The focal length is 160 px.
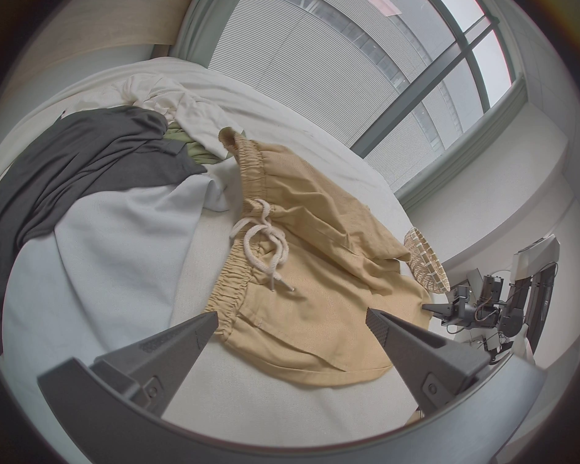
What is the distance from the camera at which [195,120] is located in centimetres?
21.2

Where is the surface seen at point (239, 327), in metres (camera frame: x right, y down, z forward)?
(-0.044, 0.084, 0.122)

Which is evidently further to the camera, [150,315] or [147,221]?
[147,221]

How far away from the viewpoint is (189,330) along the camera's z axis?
5.9cm

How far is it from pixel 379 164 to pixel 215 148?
1.53 m

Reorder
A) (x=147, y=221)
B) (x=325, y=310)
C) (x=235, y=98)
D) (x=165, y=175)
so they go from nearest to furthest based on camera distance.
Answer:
(x=147, y=221) < (x=165, y=175) < (x=325, y=310) < (x=235, y=98)

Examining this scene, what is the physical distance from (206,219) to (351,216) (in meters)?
0.25

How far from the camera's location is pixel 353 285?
9.29 inches

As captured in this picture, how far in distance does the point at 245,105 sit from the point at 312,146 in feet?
0.91

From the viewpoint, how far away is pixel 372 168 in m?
1.27

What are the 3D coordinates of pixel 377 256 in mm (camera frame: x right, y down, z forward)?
(160, 46, 268)

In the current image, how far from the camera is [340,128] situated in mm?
1142

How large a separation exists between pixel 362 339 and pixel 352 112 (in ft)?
4.73

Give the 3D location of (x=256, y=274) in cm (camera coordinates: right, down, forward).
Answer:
(-3.5, 4.4, 15.9)

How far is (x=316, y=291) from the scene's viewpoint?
0.657 ft

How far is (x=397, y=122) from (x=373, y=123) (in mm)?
205

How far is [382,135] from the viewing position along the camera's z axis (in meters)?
1.07

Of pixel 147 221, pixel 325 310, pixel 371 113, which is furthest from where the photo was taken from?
pixel 371 113

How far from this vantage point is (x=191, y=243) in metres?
0.15

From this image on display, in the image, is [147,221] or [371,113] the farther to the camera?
[371,113]

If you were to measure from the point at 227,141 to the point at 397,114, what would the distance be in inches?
56.69

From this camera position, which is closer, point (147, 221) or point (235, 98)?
point (147, 221)

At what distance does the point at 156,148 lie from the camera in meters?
0.14
